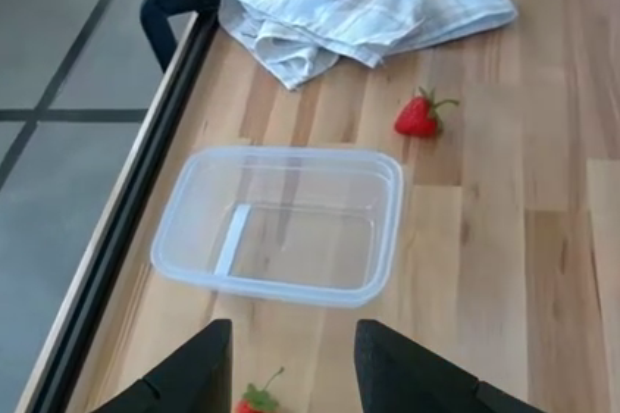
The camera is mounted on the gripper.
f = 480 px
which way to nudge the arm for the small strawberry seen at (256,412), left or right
left
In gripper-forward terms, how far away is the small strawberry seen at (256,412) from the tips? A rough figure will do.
0.17 m
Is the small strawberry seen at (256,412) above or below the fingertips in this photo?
below
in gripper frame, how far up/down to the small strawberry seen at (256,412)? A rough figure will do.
0.15 m down
